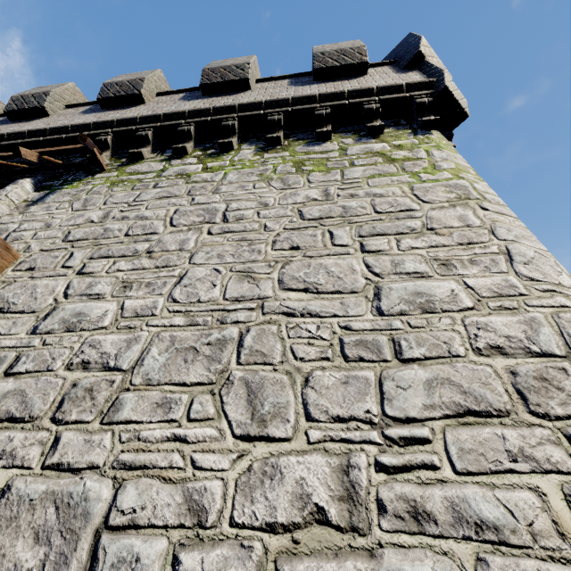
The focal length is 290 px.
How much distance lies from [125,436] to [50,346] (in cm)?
142

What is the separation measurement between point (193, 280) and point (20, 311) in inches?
77.5

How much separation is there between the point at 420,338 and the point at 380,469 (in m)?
1.07

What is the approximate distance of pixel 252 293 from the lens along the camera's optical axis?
9.77 feet

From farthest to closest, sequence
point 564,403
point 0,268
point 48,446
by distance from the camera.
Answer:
point 0,268 > point 48,446 > point 564,403

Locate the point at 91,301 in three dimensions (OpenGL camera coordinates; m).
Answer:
(-2.17, -0.17, -3.19)

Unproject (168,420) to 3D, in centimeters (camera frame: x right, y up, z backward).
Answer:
(-88, -102, -215)

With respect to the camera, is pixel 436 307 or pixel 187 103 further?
pixel 187 103

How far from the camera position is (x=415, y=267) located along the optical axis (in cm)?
296

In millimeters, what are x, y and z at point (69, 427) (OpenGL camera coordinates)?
(-1667, -1096, -2199)

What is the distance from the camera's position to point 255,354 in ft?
8.05

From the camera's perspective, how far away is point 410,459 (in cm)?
179

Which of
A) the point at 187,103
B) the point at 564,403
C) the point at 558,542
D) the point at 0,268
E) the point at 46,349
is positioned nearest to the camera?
the point at 558,542

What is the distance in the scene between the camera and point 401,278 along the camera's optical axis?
287cm

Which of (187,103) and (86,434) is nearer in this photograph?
(86,434)

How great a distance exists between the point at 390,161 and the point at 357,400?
4.10 meters

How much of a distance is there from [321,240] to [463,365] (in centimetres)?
196

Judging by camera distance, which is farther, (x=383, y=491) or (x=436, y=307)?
(x=436, y=307)

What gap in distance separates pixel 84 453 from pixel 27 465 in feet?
1.35

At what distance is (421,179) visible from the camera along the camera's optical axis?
418 cm

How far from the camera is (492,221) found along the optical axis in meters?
3.32

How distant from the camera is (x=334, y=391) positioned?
2.15m

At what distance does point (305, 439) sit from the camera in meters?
1.94
